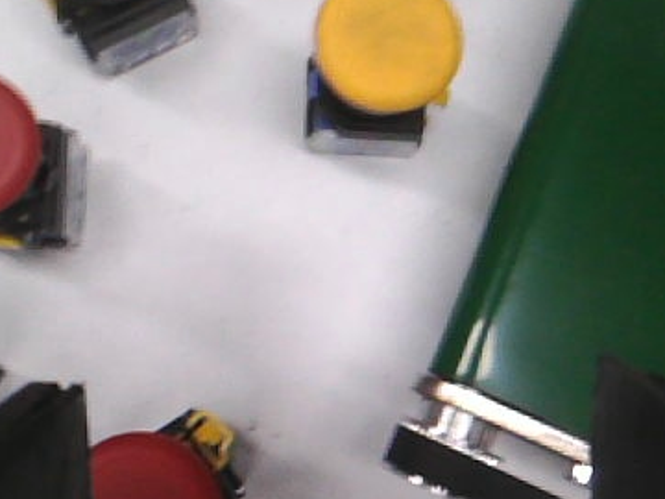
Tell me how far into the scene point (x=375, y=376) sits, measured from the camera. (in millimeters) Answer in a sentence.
It's roughly 292 mm from the lens.
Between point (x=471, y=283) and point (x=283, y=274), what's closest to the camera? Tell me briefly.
Should be point (x=471, y=283).
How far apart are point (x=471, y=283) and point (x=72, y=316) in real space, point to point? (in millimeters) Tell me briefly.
Close to 132 mm.
